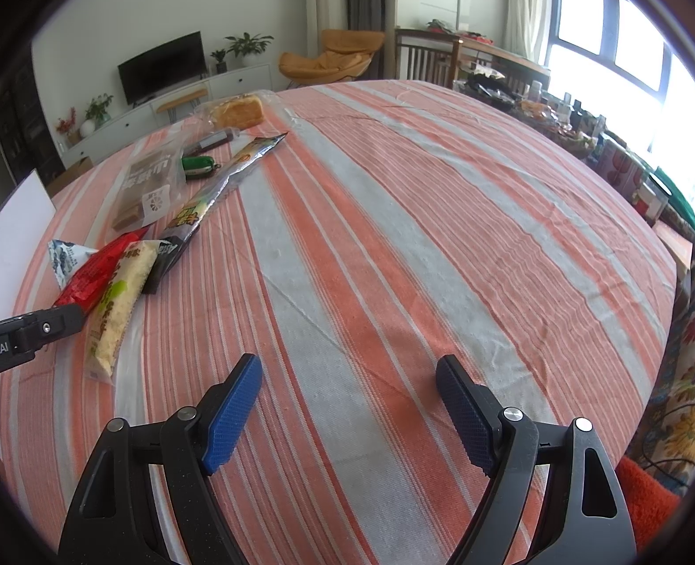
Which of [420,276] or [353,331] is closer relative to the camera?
[353,331]

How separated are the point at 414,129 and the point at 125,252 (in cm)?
33.1

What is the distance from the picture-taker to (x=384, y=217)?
185mm

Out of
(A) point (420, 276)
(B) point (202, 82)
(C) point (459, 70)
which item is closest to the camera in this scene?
(A) point (420, 276)

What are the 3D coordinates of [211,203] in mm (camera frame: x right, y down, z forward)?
(-102, -59, 180)

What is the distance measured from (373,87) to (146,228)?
518mm

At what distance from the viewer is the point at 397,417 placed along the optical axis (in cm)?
10.6

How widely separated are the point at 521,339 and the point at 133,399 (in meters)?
0.216

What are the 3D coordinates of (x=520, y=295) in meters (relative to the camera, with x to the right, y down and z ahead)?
(0.107, 0.007, 0.143)

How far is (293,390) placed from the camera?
113 millimetres

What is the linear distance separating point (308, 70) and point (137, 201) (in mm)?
1849

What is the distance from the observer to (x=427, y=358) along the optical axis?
4.77 inches

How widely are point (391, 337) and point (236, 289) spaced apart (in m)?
0.090

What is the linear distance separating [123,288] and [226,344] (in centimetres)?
7.9

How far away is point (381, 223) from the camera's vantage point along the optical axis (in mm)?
181

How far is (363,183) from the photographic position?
0.212 m

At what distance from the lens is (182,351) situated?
124 mm

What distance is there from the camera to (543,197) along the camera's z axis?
0.214 m

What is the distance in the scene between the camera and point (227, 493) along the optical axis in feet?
0.267

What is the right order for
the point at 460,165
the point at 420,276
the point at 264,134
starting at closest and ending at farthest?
the point at 420,276
the point at 460,165
the point at 264,134

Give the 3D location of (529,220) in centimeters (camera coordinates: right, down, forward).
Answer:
(15.3, -5.3, 18.8)

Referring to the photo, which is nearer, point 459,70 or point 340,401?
point 340,401

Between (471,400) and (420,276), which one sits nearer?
(471,400)
